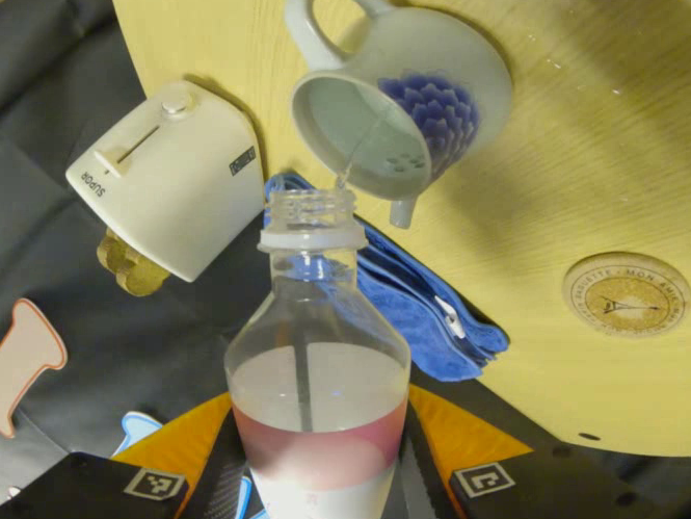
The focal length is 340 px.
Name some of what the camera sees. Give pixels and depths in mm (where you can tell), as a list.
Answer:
- toaster (165,177): 234 mm
- coaster (625,293)
- teapot (400,112)
- tilted water bottle (318,389)

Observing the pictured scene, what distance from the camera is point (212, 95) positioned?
25.6 cm

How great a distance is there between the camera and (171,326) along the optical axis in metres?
0.411

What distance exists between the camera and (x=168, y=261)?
0.974 feet

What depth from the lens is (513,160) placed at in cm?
16.3

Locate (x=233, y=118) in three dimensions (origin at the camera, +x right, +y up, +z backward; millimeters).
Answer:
(-98, 144, -259)

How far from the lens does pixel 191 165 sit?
247mm

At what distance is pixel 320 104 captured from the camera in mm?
125

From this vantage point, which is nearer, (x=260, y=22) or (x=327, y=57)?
(x=327, y=57)

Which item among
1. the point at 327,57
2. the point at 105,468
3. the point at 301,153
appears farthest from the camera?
the point at 301,153

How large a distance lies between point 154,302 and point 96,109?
0.412m

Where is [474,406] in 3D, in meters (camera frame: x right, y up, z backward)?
(0.242, -0.302, -0.522)

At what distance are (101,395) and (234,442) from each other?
43.3 cm

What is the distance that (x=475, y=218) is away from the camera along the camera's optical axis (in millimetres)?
228

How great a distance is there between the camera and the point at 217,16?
0.560 feet

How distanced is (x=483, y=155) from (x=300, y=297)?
0.480ft

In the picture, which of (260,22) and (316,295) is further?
(260,22)

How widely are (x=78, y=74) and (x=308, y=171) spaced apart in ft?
1.722
